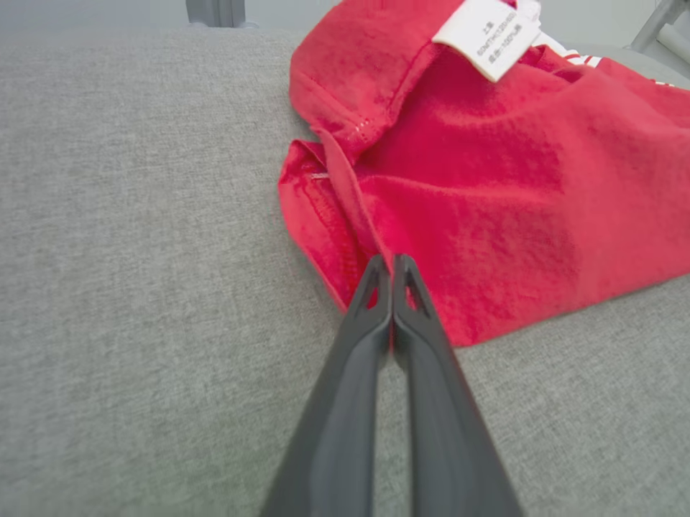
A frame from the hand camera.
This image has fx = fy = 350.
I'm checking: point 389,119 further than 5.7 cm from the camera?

Yes.

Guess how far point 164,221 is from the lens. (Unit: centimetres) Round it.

About 14 cm.

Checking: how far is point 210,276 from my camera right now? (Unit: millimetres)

About 128 mm.

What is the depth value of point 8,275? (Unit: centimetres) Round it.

About 12 cm.

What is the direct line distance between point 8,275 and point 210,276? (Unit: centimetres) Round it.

About 6 cm.

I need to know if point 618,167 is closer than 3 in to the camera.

No.

